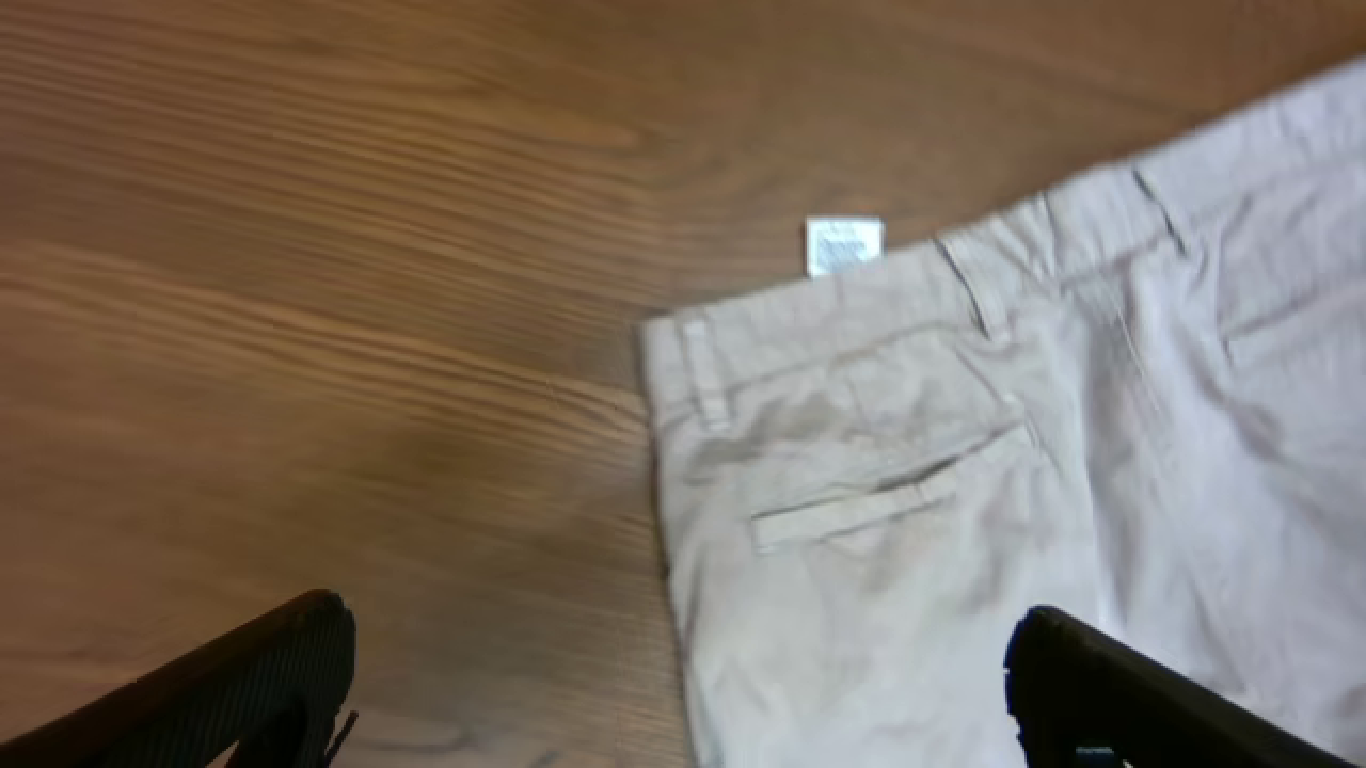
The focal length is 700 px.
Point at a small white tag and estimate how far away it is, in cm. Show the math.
Pixel: (842, 237)
Edges: (805, 247), (882, 247)
Apparent span = 882 − 805 = 77 px
Physical span ≈ 3.8 cm
Distance from the camera = focal length × physical span / apparent span = 700 × 3.8 / 77 = 34.5 cm
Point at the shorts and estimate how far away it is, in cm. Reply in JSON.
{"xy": [1008, 423], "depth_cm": 33.8}
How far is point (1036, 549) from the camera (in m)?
0.335
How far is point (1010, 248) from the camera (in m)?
0.344
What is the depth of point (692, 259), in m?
0.330
